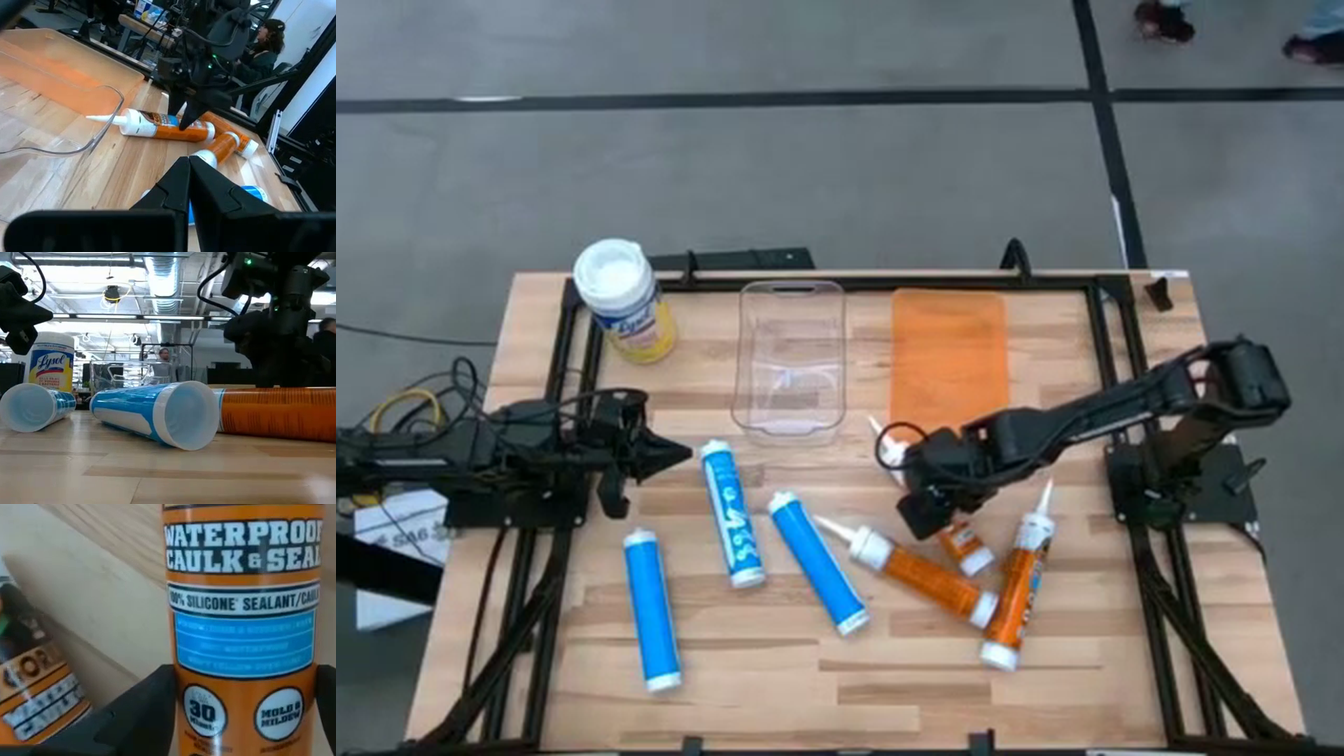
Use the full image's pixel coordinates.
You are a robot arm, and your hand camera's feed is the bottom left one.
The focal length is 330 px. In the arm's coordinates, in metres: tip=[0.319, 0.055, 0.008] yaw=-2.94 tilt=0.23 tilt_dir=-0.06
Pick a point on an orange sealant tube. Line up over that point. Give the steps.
Orange sealant tube: pixel (243, 628)
Spot straight below the gripper: (247, 675)
Gap right in the picture ≈ 0.002 m
Gap up in the picture ≈ 0.024 m
Picture right, in the arm's axes = (cos(yaw), sin(yaw)) = (cos(-2.94), sin(-2.94)) = (-0.980, -0.200)
Picture up, in the arm's axes = (-sin(yaw), cos(yaw)) = (0.200, -0.980)
Move = gap right * picture right + gap up * picture up = 0.002 * (-0.980, -0.200) + 0.024 * (0.200, -0.980) = (0.003, -0.024) m
Target = tip + move = (0.319, 0.055) + (0.003, -0.024) = (0.322, 0.031) m
Distance to move = sqrt(0.003^2 + (-0.024)^2) = 0.024 m
Lined up before moving (within 0.02 m)? 0.024 >= 0.02, so no
